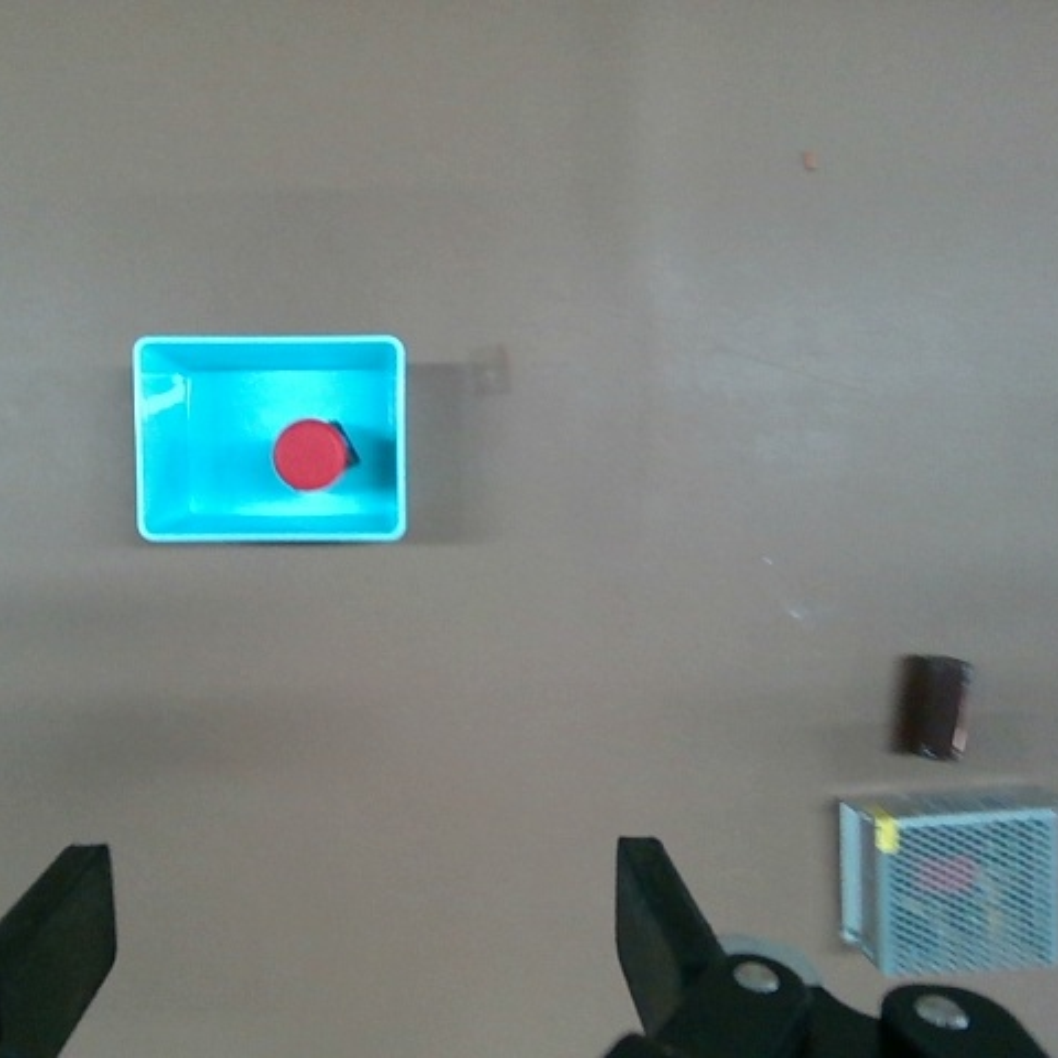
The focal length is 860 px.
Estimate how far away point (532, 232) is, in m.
0.519
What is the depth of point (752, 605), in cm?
53.7
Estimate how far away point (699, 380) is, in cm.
52.7
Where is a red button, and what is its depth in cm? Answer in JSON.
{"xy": [311, 450], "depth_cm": 45.0}
